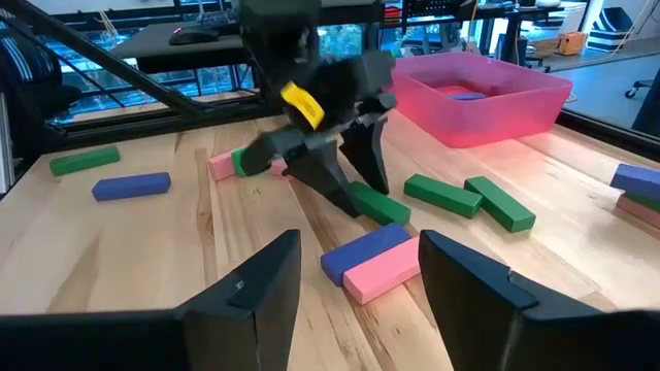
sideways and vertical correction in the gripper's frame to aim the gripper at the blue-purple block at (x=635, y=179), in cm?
24 cm to the right, then 4 cm down
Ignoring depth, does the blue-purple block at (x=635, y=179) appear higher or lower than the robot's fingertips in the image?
higher
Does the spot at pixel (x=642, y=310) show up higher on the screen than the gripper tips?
no
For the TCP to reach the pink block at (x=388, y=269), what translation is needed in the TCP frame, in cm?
3 cm to the right, then 9 cm down, then 12 cm forward
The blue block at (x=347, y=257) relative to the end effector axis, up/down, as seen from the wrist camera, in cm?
9 cm down
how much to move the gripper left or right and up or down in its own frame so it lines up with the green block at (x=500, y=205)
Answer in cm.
14 cm to the right, then 7 cm down
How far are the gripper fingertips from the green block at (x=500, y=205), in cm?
24 cm
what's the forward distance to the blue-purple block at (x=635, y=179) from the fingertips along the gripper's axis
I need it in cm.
17 cm
